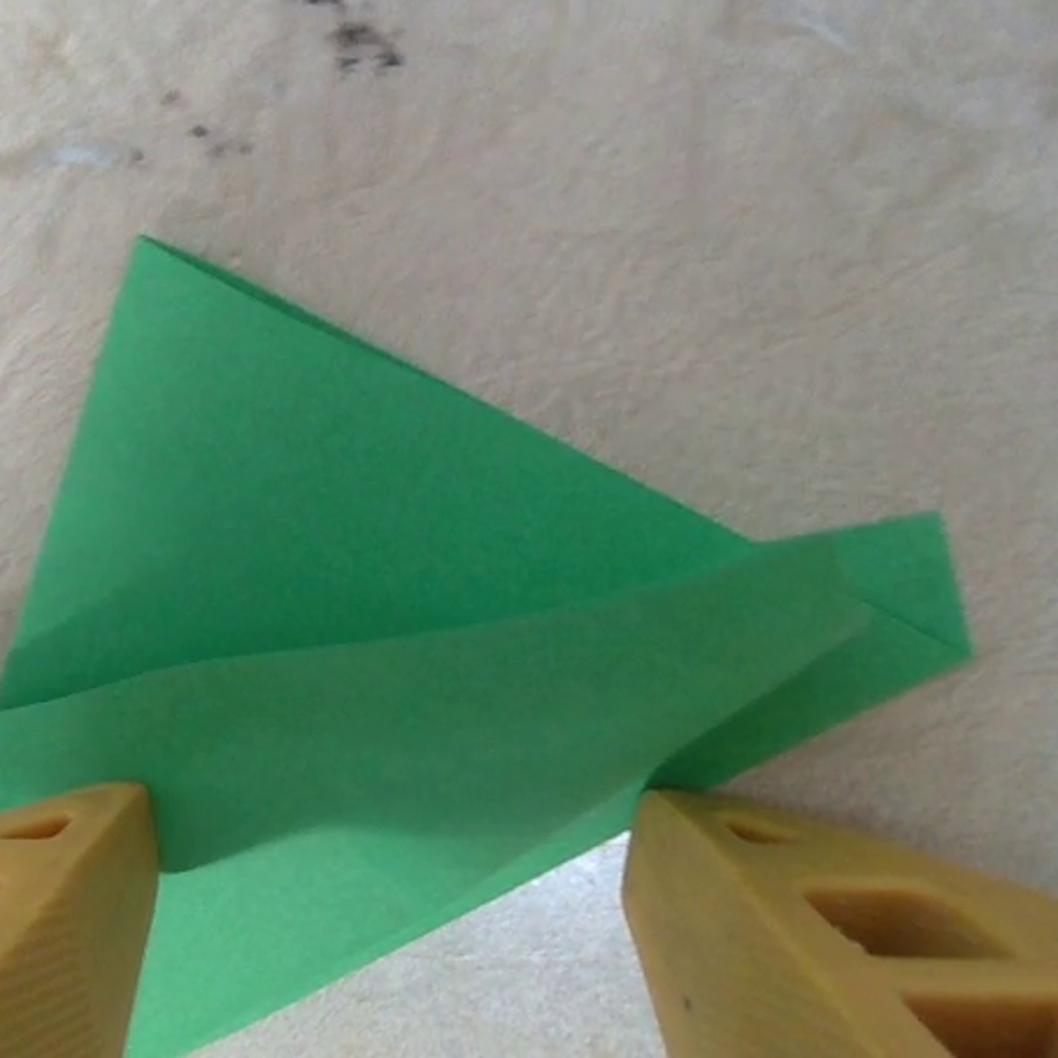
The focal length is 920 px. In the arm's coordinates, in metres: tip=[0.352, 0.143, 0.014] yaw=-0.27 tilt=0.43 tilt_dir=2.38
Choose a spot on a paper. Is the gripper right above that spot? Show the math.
Paper: at (410, 645)
Going straight down, the gripper lands at: (403, 824)
Offset right in the picture ≈ 0.001 m
Offset up in the picture ≈ 0.021 m
Picture right, in the arm's axes = (cos(yaw), sin(yaw)) = (cos(-0.27), sin(-0.27)) = (0.964, -0.267)
Picture up, in the arm's axes = (-sin(yaw), cos(yaw)) = (0.267, 0.964)
Move = offset right × picture right + offset up × picture up = 0.001 × (0.964, -0.267) + 0.021 × (0.267, 0.964) = (0.007, 0.020) m
New position = tip + move = (0.352, 0.143) + (0.007, 0.020) = (0.359, 0.163) m
Length of the move = √(0.007² + 0.020²) = 0.021 m
Lined up (within 0.02 m)? 0.021 ≥ 0.02, so no
